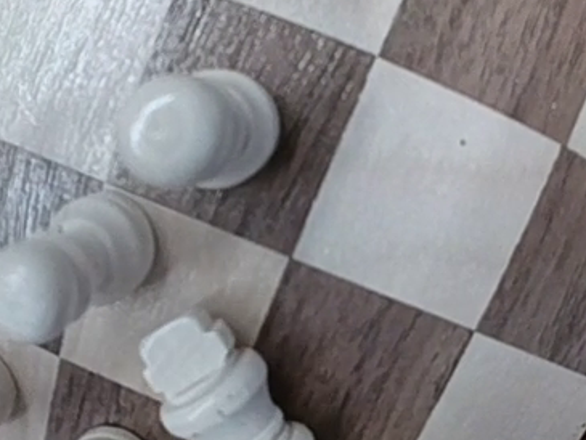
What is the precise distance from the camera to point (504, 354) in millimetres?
77

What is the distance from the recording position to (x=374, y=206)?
75 millimetres

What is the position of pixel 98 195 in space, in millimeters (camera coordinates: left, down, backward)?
(28, -4, -75)

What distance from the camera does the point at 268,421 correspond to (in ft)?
0.229

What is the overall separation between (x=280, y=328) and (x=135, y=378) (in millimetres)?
25

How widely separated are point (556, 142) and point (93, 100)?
0.067m

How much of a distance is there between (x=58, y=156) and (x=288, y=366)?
0.047 metres

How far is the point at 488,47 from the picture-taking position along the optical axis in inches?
2.75

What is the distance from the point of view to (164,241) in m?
0.078

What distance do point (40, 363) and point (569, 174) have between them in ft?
0.292

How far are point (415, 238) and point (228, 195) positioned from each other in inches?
1.05

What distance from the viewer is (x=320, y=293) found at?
78mm

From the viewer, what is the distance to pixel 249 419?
0.068 meters

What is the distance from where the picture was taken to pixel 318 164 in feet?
0.245

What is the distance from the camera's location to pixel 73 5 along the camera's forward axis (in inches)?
2.89

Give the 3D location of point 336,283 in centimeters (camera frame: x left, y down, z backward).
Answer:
(-0.6, 0.9, -7.7)

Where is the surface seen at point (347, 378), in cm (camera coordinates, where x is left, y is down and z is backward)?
(-0.8, 2.4, -7.9)
